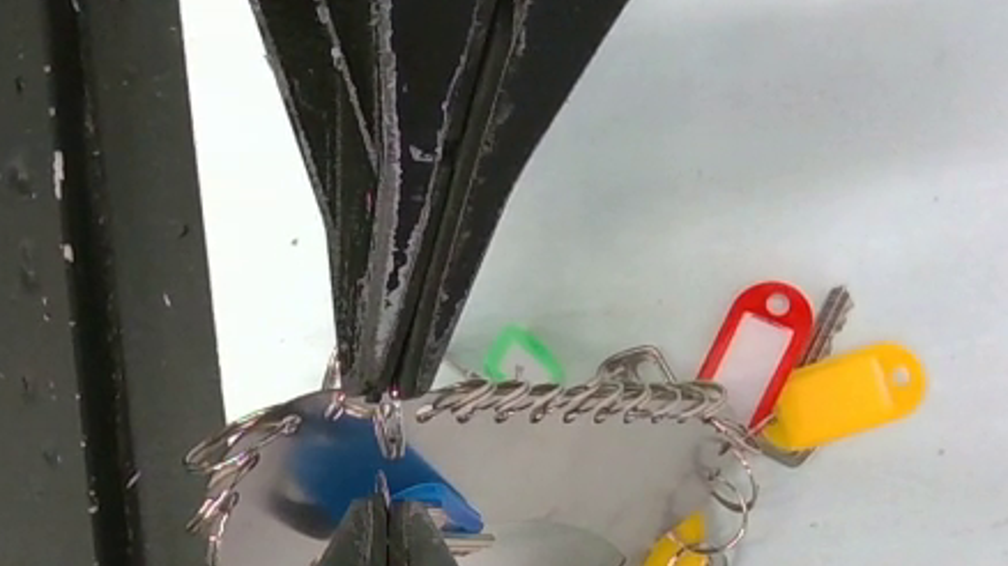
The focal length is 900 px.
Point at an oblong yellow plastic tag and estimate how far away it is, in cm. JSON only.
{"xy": [854, 392], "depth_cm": 25.0}
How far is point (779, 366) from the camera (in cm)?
25.4
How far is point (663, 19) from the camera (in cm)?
26.4
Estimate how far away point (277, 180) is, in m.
0.27
